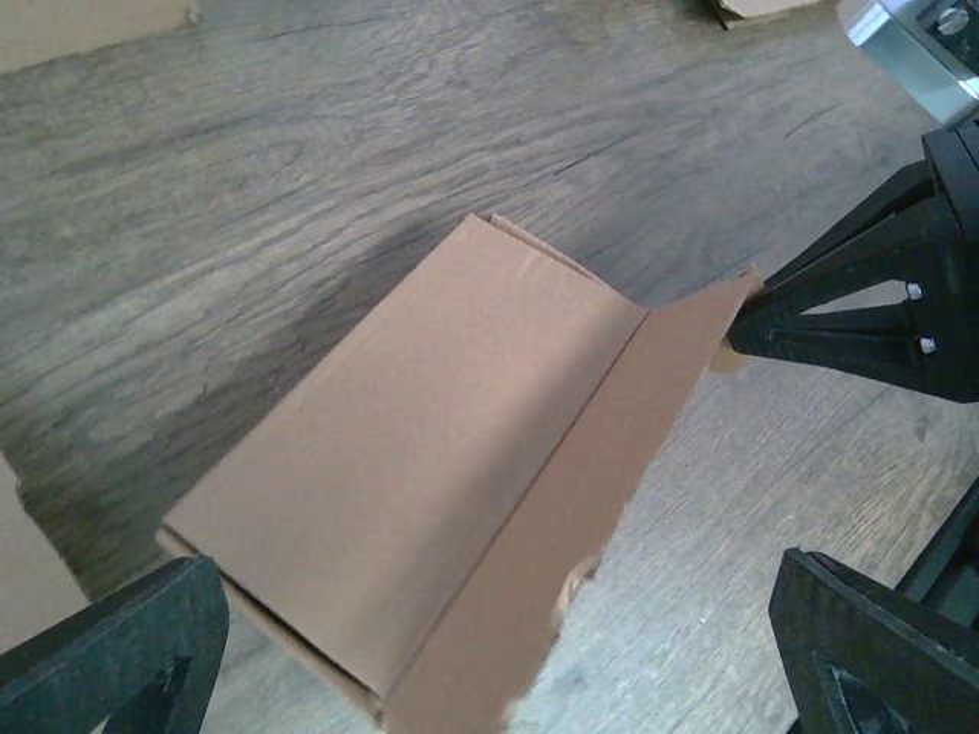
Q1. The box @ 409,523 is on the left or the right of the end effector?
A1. Left

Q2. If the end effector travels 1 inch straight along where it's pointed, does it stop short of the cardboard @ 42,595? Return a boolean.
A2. True

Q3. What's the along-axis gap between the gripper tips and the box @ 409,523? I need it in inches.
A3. 3.2 inches

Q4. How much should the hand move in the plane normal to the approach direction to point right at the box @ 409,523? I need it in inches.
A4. Left by 1.1 inches, down by 2.1 inches

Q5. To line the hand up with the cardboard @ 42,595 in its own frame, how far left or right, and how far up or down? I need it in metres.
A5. Left by 0.148 metres, down by 0.075 metres

